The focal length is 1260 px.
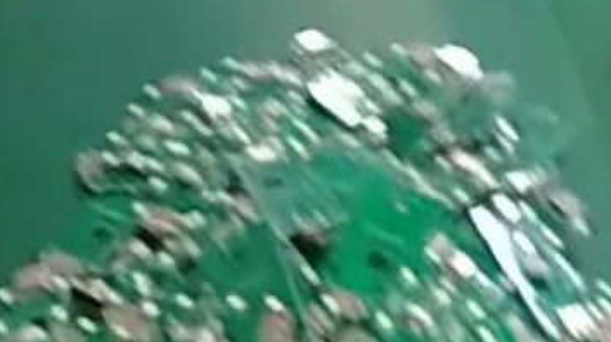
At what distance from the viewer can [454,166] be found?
1.763 feet

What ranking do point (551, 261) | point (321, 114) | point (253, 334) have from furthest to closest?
1. point (321, 114)
2. point (551, 261)
3. point (253, 334)

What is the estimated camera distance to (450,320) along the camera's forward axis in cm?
47.6

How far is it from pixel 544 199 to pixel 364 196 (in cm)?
7.6

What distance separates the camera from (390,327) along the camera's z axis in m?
0.473

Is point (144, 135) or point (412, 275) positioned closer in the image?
point (412, 275)

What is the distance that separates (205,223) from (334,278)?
6.4 centimetres

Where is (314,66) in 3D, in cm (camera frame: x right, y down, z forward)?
(0.4, -4.9, 59.1)

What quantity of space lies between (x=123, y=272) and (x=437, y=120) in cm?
15.9

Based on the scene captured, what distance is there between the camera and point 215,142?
549 mm

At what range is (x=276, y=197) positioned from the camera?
20.08 inches

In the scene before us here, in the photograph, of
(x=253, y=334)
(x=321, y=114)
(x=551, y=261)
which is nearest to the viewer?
(x=253, y=334)

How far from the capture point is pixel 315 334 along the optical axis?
471mm

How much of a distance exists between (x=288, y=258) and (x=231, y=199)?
43 mm

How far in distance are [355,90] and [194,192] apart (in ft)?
0.333

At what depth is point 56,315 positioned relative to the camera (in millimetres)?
491

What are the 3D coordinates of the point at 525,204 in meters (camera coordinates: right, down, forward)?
(0.089, 0.014, 0.522)

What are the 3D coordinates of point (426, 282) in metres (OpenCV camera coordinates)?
(0.046, 0.043, 0.482)

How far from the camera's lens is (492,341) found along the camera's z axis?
0.478 meters

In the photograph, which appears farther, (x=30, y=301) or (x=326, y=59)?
(x=326, y=59)

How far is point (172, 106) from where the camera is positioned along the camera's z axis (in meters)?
0.577

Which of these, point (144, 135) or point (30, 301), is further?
point (144, 135)

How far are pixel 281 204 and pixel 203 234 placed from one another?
0.114 feet
